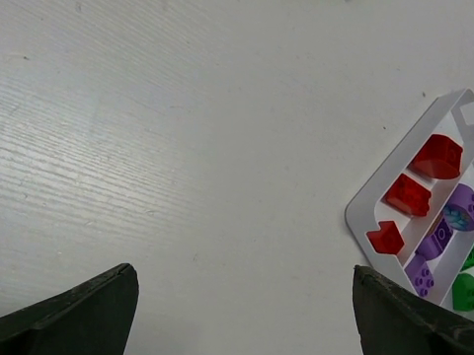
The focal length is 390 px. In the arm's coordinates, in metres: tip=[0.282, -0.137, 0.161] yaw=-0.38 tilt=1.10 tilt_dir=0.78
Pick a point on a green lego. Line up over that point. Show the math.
Green lego: at (465, 288)
Going straight down, the gripper lands at: (117, 267)
Error right in the image ~ 0.434 m
Error up in the image ~ -0.032 m
Image right, in the arm's axes = (cos(yaw), sin(yaw)) = (cos(-0.38), sin(-0.38)) = (0.929, -0.371)
Image up, in the arm's axes = (-sin(yaw), cos(yaw)) = (0.371, 0.929)
Move = error right * image right + error up * image up = 0.434 * (0.929, -0.371) + (-0.032) * (0.371, 0.929) = (0.391, -0.191) m
Target = tip + move = (0.282, -0.137) + (0.391, -0.191) = (0.673, -0.328) m
Distance to move = sqrt(0.391**2 + (-0.191)**2) = 0.435 m
Lined up to begin with (within 0.02 m)? 0.435 >= 0.02, so no
